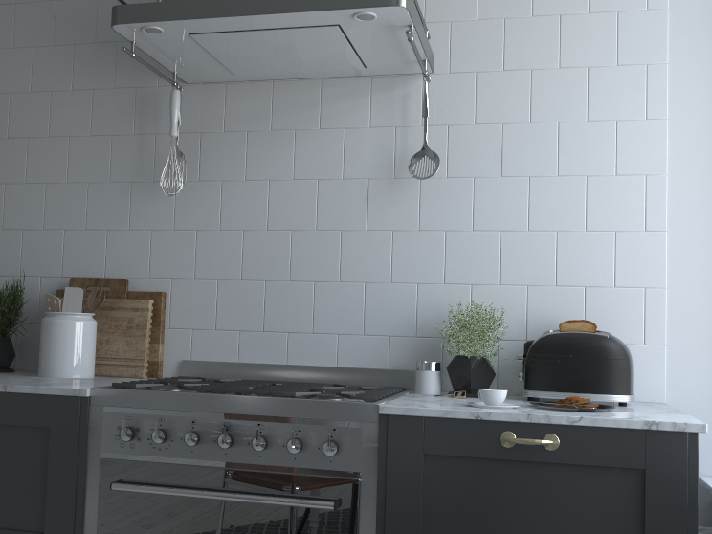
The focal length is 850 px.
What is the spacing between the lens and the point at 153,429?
85.4 inches

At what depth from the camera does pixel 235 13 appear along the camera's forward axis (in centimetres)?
226

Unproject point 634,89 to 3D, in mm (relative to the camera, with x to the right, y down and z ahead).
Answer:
(829, -530, 2585)

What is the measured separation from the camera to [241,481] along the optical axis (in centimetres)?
210

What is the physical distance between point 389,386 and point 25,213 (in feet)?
4.73

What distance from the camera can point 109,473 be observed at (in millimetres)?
2178

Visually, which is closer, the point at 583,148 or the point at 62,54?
the point at 583,148

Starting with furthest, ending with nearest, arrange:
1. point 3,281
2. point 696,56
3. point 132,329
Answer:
1. point 3,281
2. point 132,329
3. point 696,56

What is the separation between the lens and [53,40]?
9.90 ft

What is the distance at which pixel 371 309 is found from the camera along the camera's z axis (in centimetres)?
269

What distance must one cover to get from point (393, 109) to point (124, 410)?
126 centimetres

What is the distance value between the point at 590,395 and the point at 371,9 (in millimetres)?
1172

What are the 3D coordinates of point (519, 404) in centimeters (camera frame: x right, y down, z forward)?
(43, 36, 224)

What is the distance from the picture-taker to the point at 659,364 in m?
2.50

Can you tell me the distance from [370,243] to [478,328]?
47 cm

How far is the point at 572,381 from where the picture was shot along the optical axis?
2325 mm

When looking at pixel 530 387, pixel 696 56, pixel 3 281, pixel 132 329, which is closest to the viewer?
pixel 530 387

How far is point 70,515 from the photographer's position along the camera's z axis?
7.17 feet

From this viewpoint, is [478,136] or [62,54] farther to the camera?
[62,54]

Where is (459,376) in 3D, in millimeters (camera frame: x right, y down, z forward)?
(297, 314, 2444)

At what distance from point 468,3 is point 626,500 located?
1.59 meters

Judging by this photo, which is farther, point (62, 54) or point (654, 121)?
point (62, 54)

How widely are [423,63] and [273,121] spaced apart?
54cm
